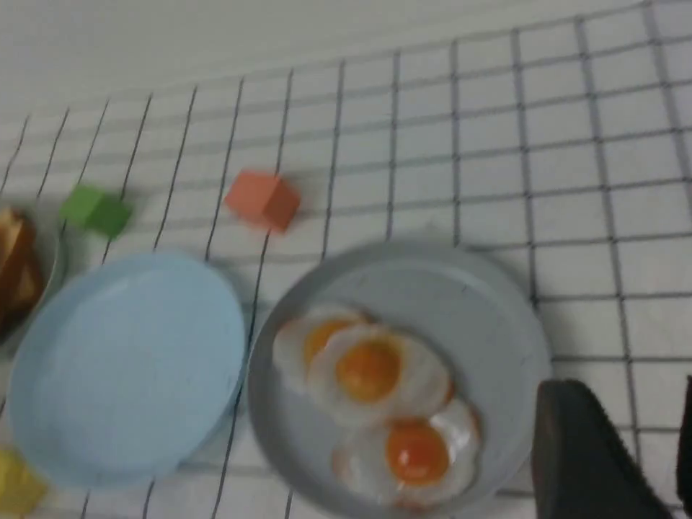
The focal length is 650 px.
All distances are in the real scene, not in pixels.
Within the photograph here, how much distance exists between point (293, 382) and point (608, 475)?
1.121ft

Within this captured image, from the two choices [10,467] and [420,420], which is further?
[10,467]

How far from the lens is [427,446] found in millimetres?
356

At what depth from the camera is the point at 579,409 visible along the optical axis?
0.093 metres

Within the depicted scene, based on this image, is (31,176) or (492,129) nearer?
(492,129)

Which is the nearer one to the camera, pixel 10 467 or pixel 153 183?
pixel 10 467

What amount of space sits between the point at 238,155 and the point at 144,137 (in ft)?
0.356

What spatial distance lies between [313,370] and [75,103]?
0.415 metres

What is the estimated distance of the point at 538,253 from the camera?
15.80 inches

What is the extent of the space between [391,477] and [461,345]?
0.284 ft

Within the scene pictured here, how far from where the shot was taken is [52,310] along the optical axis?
1.641 ft

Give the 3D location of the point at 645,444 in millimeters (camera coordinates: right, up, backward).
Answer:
(153, -95, -328)

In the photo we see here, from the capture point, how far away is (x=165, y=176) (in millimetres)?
557

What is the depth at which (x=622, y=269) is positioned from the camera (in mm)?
377

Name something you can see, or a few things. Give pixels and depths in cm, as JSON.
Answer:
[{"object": "egg plate", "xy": [468, 287], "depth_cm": 40.5}]

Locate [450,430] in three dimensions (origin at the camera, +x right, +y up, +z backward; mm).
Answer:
(58, -95, -360)

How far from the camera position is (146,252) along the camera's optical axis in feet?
1.639

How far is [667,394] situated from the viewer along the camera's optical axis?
0.335 meters
